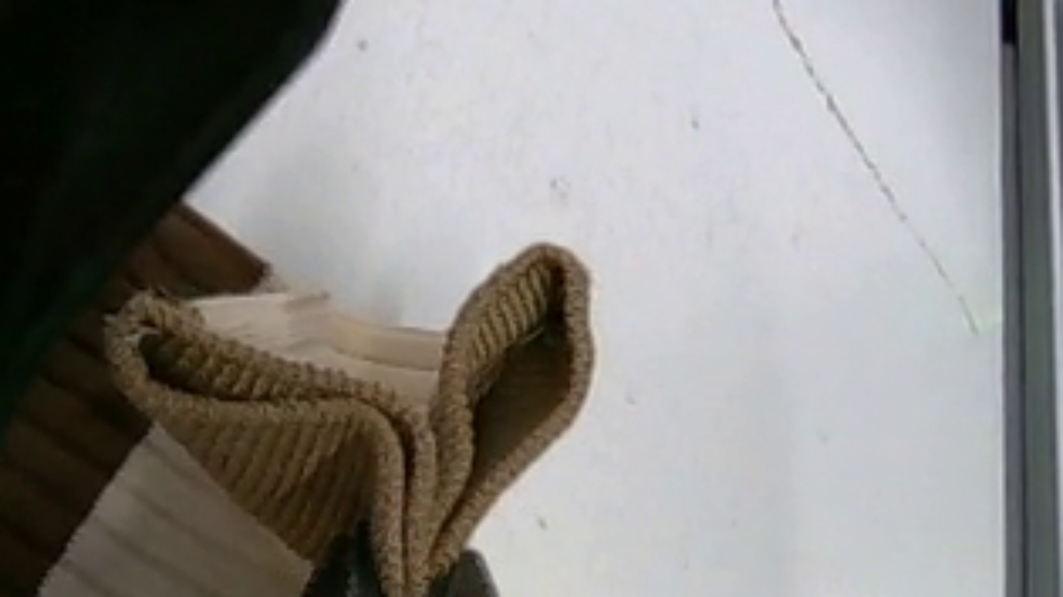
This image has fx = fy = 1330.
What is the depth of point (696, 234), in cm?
25.2
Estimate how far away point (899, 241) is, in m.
0.286
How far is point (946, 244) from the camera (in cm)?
29.5
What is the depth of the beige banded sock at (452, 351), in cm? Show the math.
Real size ≈ 4.6 cm
Endpoints: (257, 516), (569, 253)
Apparent size = √((569 - 257)² + (516 - 253)²) = 408 px
Distance = focal length × real size / apparent size = 1330 × 4.6 / 408 = 15.0 cm
